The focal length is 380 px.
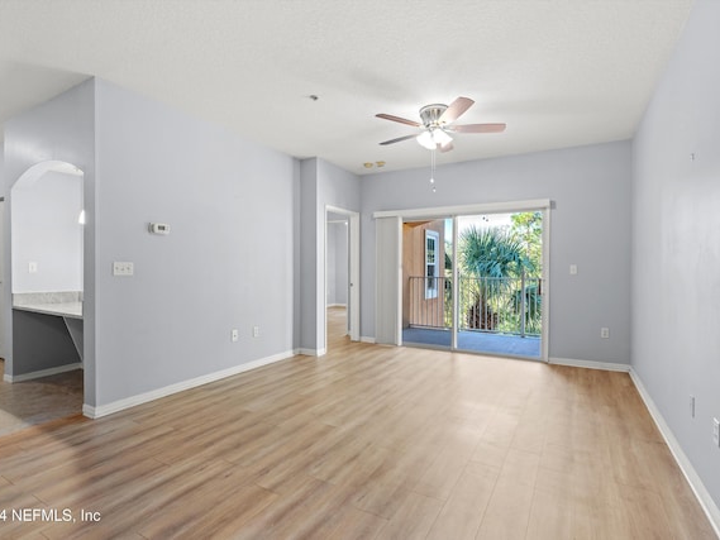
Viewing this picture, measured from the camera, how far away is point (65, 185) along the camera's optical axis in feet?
16.5

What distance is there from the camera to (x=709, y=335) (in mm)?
1902

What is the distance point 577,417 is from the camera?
122 inches

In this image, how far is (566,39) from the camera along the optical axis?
2531 mm

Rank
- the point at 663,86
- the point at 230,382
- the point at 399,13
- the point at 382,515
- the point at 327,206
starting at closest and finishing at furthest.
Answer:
the point at 382,515
the point at 399,13
the point at 663,86
the point at 230,382
the point at 327,206

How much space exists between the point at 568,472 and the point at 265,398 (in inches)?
98.8

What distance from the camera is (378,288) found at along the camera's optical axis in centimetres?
620

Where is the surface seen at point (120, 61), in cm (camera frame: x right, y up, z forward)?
(-180, 157, 288)

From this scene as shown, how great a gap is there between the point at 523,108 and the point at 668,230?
5.64 ft

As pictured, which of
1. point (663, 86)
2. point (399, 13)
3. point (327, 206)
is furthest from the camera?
point (327, 206)

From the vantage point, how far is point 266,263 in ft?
16.0

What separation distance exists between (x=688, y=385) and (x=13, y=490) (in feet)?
12.8

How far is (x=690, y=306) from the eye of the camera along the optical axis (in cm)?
219

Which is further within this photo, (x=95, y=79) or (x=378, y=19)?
(x=95, y=79)

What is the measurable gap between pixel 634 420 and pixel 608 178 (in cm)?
291

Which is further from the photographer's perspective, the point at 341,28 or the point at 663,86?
the point at 663,86

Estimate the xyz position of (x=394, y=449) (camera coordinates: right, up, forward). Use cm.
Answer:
(23, -122, 257)

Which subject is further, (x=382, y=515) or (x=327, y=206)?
(x=327, y=206)

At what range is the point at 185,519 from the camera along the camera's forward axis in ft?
6.13

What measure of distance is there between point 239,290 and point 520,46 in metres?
3.61

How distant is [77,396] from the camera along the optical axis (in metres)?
3.64

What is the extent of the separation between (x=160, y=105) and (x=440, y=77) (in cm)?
260

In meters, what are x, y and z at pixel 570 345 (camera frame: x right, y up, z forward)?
(2.68, -0.97, 4.79)
